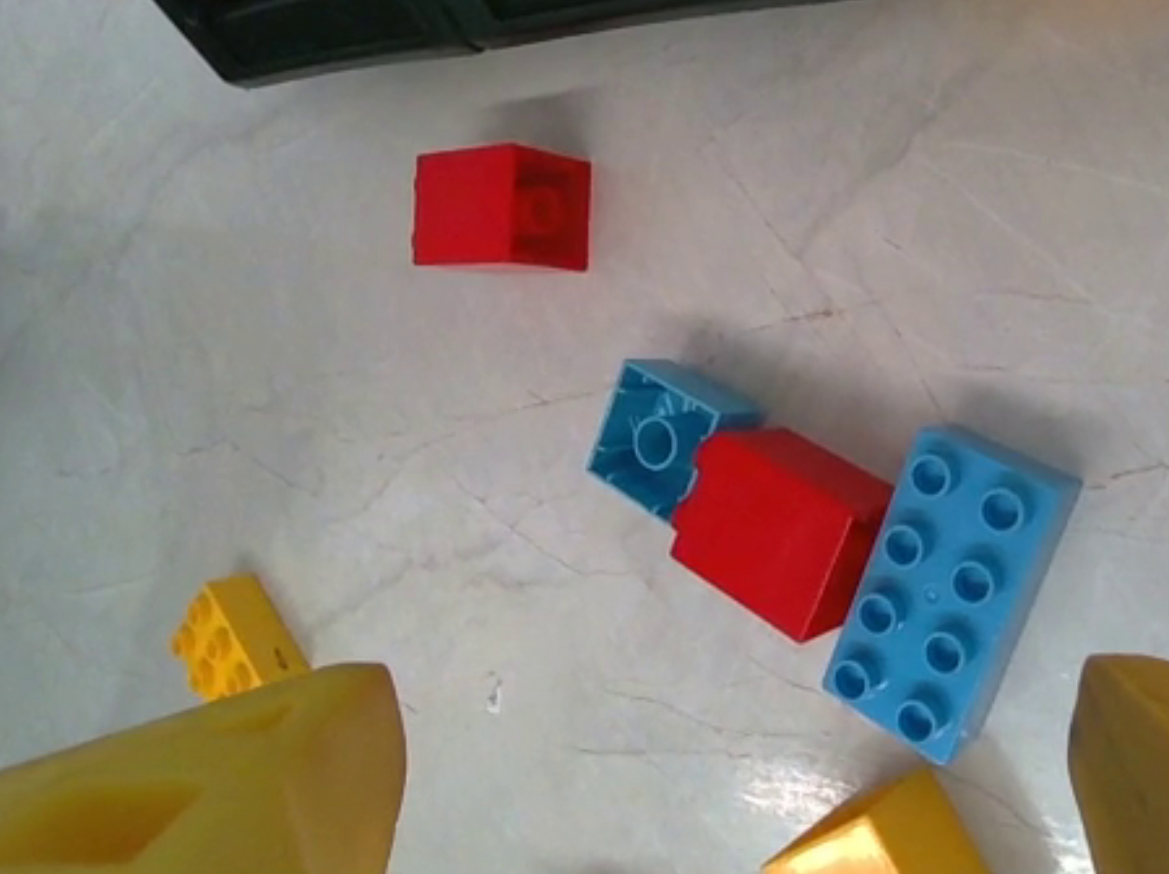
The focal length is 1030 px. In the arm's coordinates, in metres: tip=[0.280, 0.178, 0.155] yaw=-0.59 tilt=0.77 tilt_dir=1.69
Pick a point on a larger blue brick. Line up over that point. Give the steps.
Larger blue brick: at (975, 521)
Spot straight below the gripper: (1101, 552)
Error right in the picture ≈ -0.021 m
Error up in the picture ≈ 0.008 m
Picture right, in the arm's axes = (cos(yaw), sin(yaw)) = (cos(-0.59), sin(-0.59)) = (0.831, -0.556)
Picture up, in the arm's axes = (-sin(yaw), cos(yaw)) = (0.556, 0.831)
Move = error right × picture right + error up × picture up = -0.021 × (0.831, -0.556) + 0.008 × (0.556, 0.831) = (-0.013, 0.018) m
New position = tip + move = (0.280, 0.178) + (-0.013, 0.018) = (0.267, 0.196) m
Length of the move = √((-0.013)² + 0.018²) = 0.022 m
Lined up already (within 0.02 m)? 0.022 ≥ 0.02, so no
